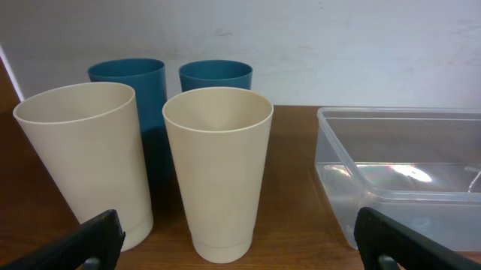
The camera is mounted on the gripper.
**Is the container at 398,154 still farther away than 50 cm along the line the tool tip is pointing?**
no

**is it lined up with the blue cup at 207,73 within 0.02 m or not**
no

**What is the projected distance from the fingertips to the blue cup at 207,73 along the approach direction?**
26.2 cm

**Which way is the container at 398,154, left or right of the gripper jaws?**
right

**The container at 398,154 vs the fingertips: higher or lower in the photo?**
higher

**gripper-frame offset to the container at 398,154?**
right: 26.7 cm, then down: 13.8 cm, then forward: 28.4 cm

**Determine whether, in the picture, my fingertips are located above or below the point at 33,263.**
above

